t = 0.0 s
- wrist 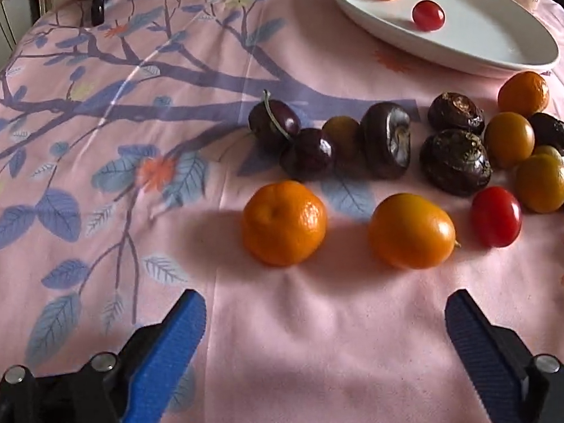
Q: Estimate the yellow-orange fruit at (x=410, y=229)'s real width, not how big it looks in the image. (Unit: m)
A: 0.040
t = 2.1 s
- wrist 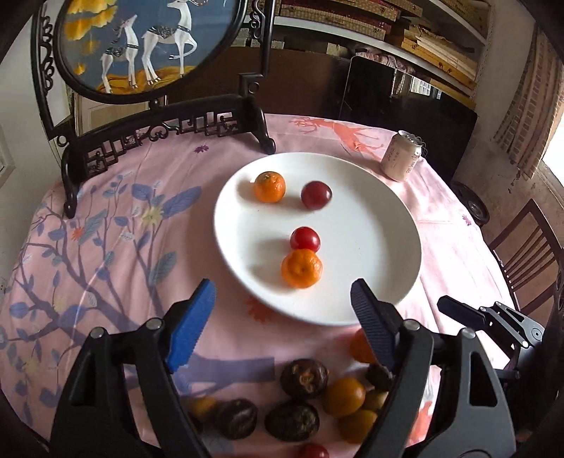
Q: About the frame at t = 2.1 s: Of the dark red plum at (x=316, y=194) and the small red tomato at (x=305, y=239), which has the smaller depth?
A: small red tomato
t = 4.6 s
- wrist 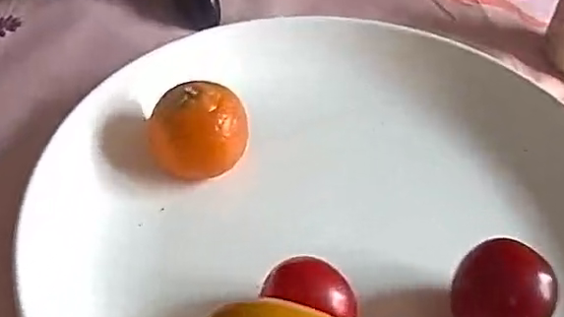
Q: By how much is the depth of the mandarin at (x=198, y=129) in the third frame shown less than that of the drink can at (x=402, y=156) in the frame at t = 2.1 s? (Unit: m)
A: 0.115
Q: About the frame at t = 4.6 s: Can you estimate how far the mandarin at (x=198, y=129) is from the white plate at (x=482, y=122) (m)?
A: 0.142
